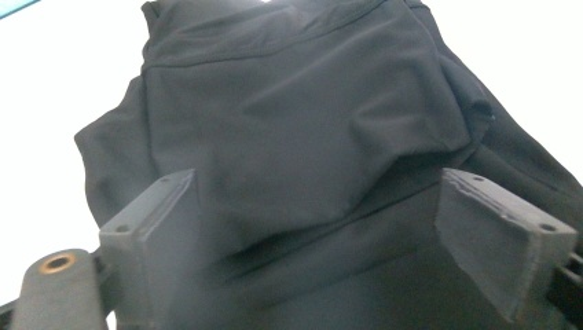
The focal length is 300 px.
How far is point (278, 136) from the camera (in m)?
0.17
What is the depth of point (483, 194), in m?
0.07
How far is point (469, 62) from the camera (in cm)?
17.9
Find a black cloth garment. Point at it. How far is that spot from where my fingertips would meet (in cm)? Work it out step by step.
Where the fingertips would meet: pixel (314, 182), depth ≈ 11.2 cm
Black cloth garment: pixel (312, 99), depth ≈ 17.8 cm
Ahead = object depth − fingertip depth = 17.8 − 11.2 = 6.6 cm
Right of the fingertips ≈ 0.4 cm
Down from the fingertips ≈ -4.5 cm
Straight-line distance = √(ahead² + right² + down²) = √(6.6² + 0.4² + (-4.5)²) = 8.0 cm
